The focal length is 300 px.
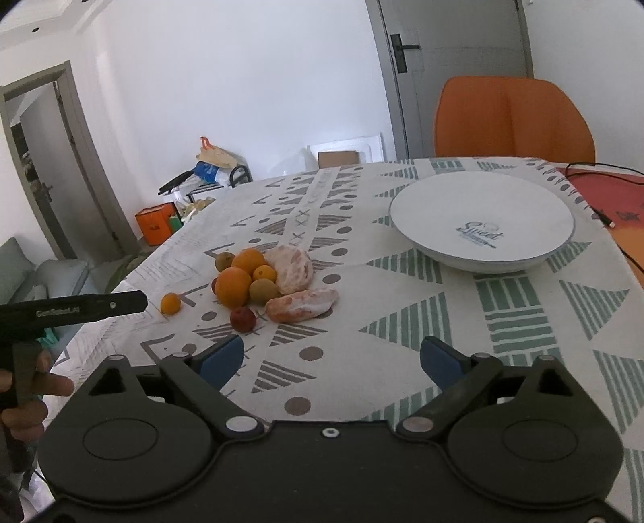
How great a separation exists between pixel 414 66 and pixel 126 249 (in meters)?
2.857

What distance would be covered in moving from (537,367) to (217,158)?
2.074 metres

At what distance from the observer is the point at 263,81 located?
157.9 centimetres

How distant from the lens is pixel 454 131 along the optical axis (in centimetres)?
65.9

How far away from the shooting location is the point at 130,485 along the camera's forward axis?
0.032 m

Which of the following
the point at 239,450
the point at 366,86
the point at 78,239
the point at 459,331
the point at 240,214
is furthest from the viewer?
the point at 78,239

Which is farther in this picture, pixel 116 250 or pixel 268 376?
pixel 116 250

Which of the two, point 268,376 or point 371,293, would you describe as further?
point 371,293

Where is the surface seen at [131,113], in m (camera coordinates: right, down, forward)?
(-1.644, -1.261, 1.838)

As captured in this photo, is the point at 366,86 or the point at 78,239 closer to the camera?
the point at 366,86

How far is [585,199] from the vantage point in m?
0.331

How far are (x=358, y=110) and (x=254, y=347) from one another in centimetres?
166.7

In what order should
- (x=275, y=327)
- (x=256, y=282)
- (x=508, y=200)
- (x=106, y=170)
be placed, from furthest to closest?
(x=106, y=170) → (x=508, y=200) → (x=256, y=282) → (x=275, y=327)

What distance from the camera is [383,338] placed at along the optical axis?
0.228m

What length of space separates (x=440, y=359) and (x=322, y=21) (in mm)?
1847

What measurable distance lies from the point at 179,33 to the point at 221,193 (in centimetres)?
125.5

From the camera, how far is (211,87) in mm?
1647

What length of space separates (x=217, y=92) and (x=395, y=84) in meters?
1.153

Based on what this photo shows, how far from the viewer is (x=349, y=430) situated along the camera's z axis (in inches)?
2.19

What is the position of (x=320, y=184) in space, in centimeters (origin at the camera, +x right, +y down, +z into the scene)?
(-1.8, -15.0, 53.5)

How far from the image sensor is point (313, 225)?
0.406m

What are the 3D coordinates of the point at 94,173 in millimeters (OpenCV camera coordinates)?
(-2113, -828, 1977)

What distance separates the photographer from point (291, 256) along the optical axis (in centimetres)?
32.7
